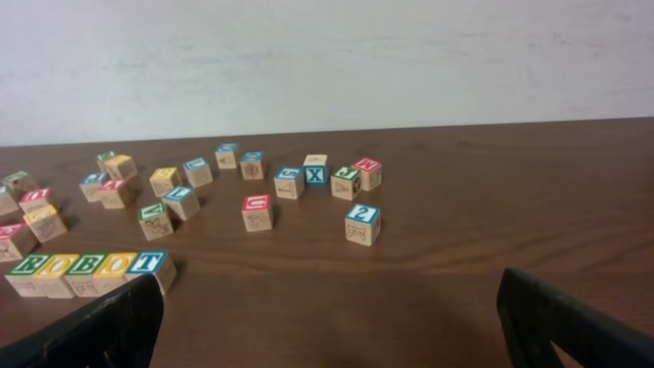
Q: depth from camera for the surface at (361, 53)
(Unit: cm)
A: Approximately 55.3 centimeters.
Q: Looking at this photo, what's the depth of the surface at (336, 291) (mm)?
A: Approximately 300 millimeters.
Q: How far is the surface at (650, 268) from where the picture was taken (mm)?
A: Depth: 297 millimeters.
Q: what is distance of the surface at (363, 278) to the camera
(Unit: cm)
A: About 31.0 centimeters from the camera.
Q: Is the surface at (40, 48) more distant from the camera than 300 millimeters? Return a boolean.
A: true
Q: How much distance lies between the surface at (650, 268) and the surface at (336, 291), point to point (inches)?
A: 11.2 inches
